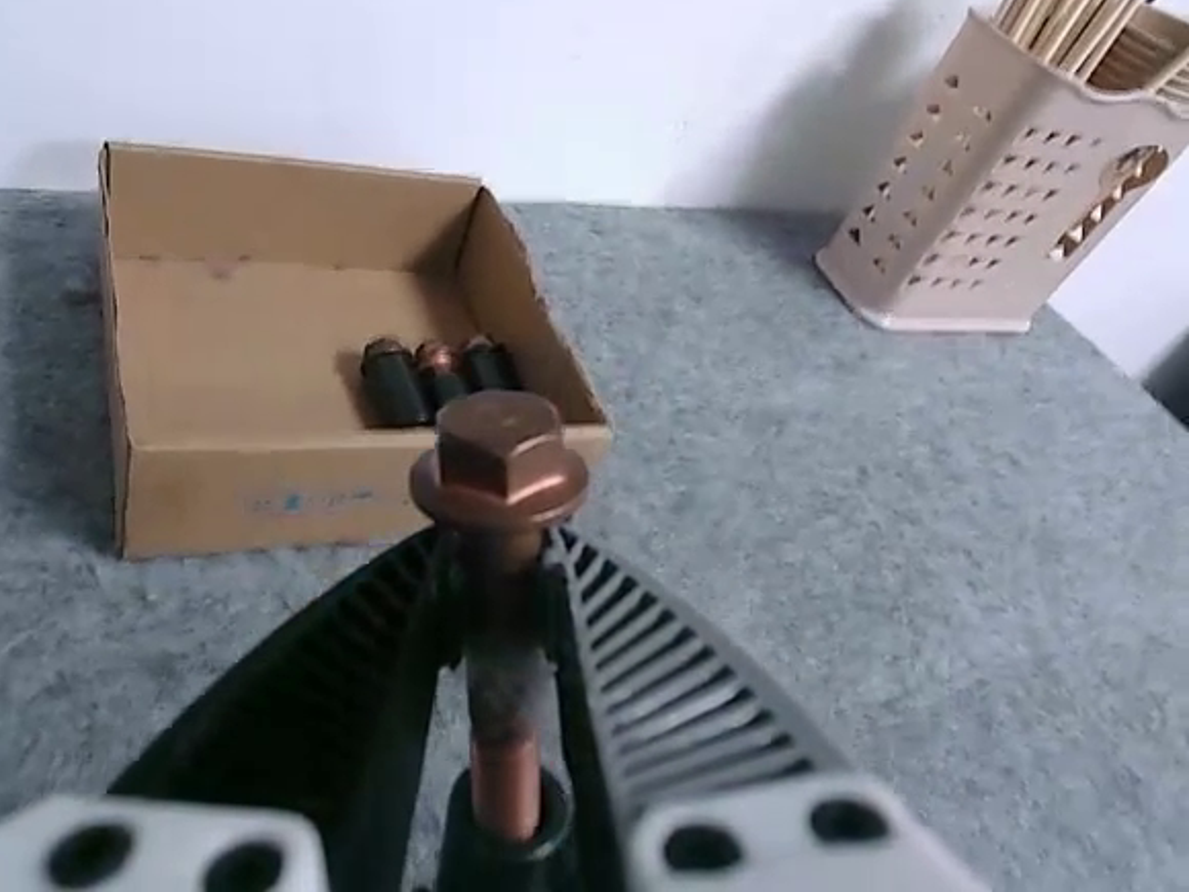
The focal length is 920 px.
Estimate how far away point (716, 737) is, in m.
0.085
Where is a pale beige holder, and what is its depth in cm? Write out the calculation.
Position in the image: (995, 195)
Endpoints: (920, 329), (1077, 81)
Size in pixels = sqrt((1077 - 920)^2 + (329 - 81)^2) = 294 px
True size: about 15.5 cm
Depth = focal length * true size / size in pixels = 920 * 15.5 / 294 = 48.5 cm
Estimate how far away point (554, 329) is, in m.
0.356
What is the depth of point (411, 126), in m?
0.443
